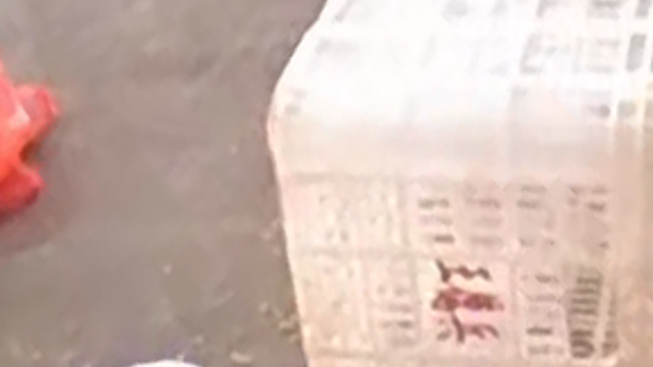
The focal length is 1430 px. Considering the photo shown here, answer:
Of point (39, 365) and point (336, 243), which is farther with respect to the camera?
point (39, 365)

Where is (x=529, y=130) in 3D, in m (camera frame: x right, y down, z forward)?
(0.146, -0.039, 1.025)

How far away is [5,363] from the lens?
139.7 cm

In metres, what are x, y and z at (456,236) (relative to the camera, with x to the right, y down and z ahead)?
(0.096, 0.039, 1.048)

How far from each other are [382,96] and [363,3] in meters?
0.095

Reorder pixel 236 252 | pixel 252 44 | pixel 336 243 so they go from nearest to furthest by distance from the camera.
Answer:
pixel 336 243 < pixel 236 252 < pixel 252 44

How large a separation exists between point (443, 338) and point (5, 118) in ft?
2.816

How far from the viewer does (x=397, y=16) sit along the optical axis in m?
1.232

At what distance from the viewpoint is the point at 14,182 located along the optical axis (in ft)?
5.522

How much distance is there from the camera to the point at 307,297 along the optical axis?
111.3cm

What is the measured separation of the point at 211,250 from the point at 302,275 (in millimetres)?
462

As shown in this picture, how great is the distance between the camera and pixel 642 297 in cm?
101.7

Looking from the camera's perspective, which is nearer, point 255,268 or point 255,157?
point 255,268

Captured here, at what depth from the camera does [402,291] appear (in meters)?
1.081

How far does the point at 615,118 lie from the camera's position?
37.64 inches

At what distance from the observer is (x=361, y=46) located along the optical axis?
1.186m

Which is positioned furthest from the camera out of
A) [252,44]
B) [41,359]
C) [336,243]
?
[252,44]

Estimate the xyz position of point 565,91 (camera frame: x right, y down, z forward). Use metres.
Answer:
(0.177, -0.068, 1.050)

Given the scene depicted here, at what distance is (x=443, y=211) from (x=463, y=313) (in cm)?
8.7

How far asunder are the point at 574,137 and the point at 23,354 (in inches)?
24.49

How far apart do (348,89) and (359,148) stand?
0.162 feet

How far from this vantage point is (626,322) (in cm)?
102.5

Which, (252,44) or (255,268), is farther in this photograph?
(252,44)
